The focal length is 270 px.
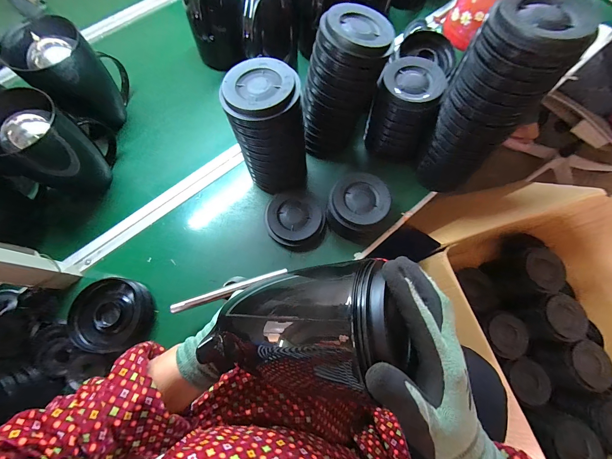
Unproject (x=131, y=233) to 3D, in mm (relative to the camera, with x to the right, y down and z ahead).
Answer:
(-359, 9, 558)

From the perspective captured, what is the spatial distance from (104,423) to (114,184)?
1.610ft

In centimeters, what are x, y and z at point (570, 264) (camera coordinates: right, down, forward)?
(76.2, 10.2, 78.5)

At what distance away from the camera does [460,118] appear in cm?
45.5

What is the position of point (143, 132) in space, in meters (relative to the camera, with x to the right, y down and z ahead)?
(-0.381, -0.227, 0.638)

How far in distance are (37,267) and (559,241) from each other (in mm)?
1233

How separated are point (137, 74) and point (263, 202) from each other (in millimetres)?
452

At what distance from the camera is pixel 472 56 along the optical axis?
0.386m

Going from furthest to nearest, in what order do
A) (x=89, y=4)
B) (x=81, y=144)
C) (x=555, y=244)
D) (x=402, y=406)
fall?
(x=89, y=4) → (x=555, y=244) → (x=81, y=144) → (x=402, y=406)

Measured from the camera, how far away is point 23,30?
1.617 feet

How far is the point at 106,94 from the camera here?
55.0 cm

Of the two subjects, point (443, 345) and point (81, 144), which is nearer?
point (443, 345)

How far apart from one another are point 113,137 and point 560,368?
1245 millimetres

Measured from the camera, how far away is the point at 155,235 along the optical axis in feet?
1.827

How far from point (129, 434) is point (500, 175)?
175.7 cm

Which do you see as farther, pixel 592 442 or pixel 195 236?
pixel 592 442

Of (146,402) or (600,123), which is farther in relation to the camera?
(600,123)

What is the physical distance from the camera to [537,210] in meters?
0.686

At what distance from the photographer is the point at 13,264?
1.393 feet

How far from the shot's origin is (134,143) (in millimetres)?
629

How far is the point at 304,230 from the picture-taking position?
0.542 metres

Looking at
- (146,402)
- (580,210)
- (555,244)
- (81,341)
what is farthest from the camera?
(555,244)

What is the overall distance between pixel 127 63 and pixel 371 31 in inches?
22.53
